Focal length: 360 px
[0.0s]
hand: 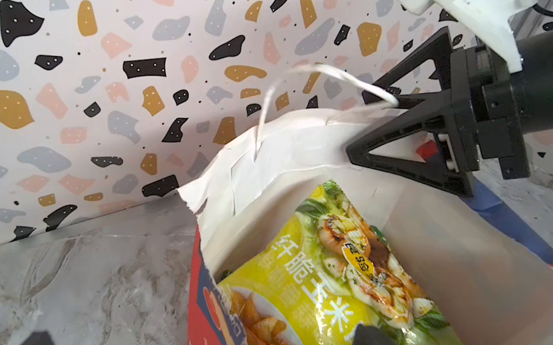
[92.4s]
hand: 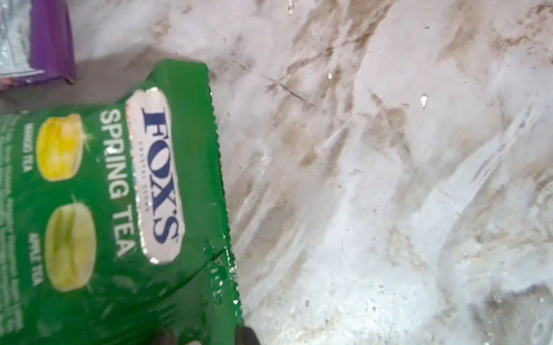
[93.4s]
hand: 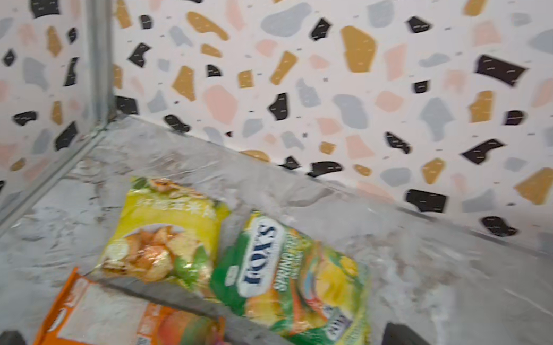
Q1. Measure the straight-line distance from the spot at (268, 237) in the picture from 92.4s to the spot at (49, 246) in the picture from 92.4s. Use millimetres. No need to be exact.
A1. 71 mm

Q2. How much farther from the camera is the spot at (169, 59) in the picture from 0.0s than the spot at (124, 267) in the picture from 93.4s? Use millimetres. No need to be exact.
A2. 74 mm

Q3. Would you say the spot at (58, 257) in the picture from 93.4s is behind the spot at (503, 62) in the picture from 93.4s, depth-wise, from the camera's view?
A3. no

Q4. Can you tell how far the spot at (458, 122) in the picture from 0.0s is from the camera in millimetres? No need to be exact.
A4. 233 mm

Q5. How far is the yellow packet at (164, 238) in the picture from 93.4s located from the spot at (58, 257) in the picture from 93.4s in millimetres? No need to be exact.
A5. 118 mm

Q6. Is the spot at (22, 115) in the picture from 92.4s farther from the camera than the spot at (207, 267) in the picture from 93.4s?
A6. no

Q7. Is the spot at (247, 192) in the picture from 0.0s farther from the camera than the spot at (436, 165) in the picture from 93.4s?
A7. no

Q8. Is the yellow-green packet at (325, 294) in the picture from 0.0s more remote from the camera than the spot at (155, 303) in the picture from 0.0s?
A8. no

